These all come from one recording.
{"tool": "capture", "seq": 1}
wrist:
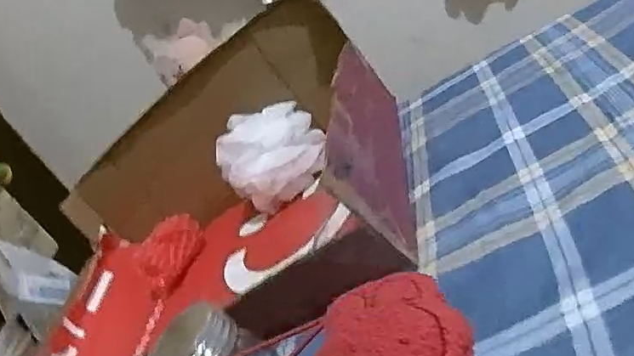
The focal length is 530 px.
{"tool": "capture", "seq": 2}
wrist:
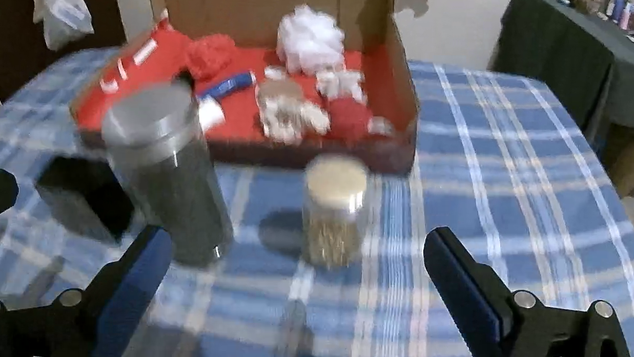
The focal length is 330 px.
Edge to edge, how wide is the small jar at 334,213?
Approximately 3.8 cm
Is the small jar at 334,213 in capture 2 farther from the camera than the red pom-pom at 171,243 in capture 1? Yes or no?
No
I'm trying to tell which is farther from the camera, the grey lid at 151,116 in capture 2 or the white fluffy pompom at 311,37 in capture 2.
The white fluffy pompom
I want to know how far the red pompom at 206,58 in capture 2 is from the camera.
Approximately 40.6 cm
